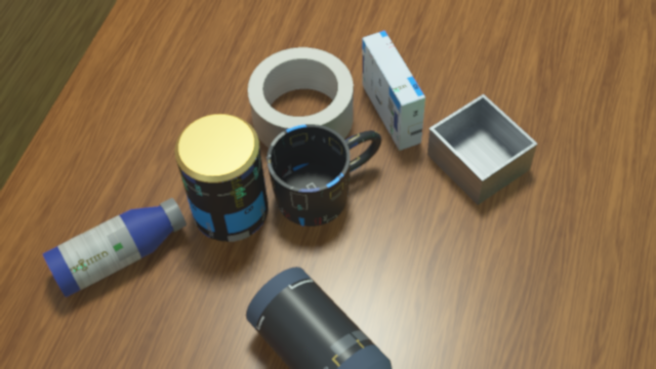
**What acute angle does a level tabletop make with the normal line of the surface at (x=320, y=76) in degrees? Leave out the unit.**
0

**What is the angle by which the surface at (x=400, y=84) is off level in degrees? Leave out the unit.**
0

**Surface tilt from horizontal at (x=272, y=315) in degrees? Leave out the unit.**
39

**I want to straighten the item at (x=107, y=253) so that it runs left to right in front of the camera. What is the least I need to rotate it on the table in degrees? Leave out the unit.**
32

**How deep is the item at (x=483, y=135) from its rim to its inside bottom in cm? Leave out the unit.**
4.1

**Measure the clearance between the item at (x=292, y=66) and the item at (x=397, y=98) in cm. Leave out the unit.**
2.1

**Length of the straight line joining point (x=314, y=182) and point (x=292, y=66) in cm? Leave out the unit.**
13.1

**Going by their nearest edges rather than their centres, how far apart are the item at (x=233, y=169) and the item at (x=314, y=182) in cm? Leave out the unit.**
0.5

